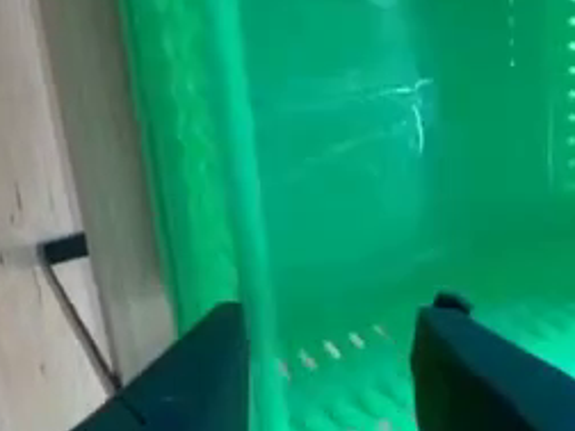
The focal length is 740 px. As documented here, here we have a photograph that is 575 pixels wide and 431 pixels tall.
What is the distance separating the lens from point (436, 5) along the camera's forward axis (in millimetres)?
204

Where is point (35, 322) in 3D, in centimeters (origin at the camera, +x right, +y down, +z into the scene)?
(-11.6, 4.9, 34.0)

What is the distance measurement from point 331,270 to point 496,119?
0.223ft

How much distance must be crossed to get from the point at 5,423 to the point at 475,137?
256mm

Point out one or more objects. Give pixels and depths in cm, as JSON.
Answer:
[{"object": "green baskets", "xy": [457, 135], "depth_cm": 21.8}]

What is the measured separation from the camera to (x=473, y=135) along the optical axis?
0.722 feet

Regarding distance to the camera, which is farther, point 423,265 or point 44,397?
point 44,397

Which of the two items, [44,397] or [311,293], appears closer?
[311,293]

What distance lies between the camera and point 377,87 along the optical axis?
203 millimetres

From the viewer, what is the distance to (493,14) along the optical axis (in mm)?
213

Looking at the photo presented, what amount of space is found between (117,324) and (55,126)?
15.3 centimetres

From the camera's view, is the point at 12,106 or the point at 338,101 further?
the point at 12,106

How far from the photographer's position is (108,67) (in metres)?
0.176

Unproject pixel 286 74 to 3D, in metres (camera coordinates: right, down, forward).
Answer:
(0.000, -0.036, 0.188)

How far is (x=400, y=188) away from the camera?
213 millimetres

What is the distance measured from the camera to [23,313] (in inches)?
13.24

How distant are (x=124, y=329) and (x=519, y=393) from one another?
0.456 ft

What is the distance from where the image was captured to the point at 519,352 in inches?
3.49
